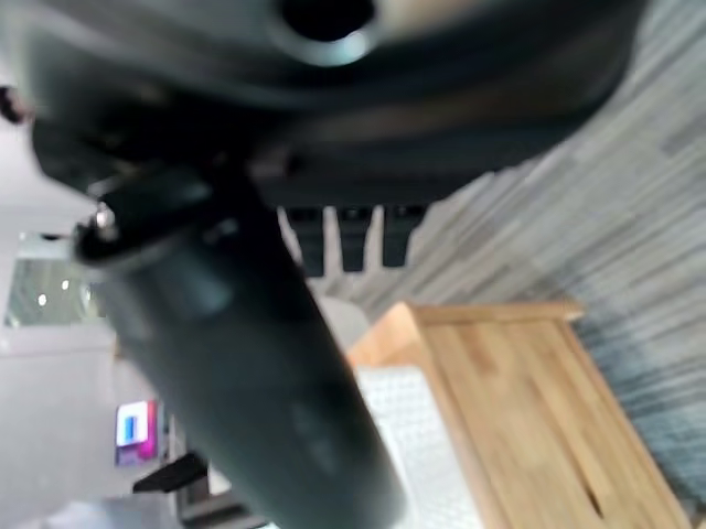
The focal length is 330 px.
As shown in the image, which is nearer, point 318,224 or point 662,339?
point 318,224

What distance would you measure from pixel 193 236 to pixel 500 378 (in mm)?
490

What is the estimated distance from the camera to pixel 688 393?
0.556 m

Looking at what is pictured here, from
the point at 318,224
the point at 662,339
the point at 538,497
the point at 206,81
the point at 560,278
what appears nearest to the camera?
the point at 206,81

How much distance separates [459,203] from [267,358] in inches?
40.41

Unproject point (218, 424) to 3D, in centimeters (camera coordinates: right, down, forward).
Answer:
(-3.1, 3.5, 7.9)

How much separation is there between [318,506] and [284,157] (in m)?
0.087

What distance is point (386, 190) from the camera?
80 millimetres

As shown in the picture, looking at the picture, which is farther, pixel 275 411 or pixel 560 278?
pixel 560 278

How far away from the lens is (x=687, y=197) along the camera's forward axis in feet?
1.813

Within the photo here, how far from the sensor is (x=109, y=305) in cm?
6.6

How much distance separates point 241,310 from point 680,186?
30.89 inches

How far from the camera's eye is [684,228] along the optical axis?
22.01 inches

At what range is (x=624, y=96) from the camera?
0.632 metres

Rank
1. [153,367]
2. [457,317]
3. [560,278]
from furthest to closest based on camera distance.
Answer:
[560,278]
[457,317]
[153,367]

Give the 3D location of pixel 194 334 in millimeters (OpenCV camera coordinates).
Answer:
(-33, 12, 70)

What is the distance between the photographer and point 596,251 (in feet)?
2.246

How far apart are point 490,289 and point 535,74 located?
941 millimetres

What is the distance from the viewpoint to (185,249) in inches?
2.52

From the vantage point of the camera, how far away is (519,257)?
0.839 metres

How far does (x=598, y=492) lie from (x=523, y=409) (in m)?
0.130

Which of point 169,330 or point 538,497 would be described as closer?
point 169,330

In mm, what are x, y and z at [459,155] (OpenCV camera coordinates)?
(20, -23, 62)
